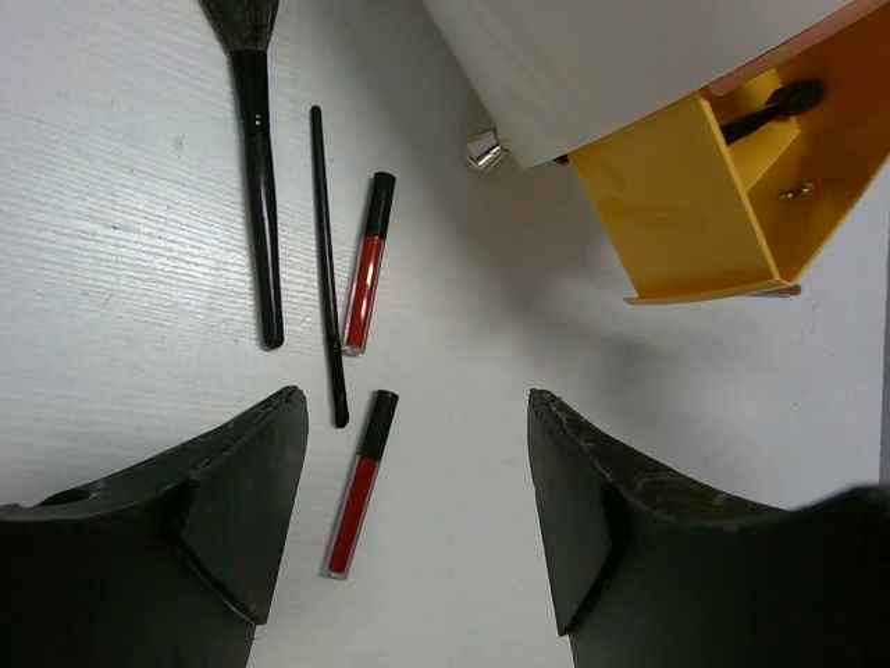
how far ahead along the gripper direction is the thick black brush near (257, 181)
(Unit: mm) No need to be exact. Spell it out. one hundred fifty-four millimetres
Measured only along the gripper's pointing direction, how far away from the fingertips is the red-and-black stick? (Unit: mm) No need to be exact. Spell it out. one hundred forty-four millimetres
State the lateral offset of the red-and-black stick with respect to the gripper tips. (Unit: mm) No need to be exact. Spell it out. thirty-four millimetres left
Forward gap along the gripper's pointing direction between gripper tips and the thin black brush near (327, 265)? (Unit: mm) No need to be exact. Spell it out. one hundred thirty-eight millimetres
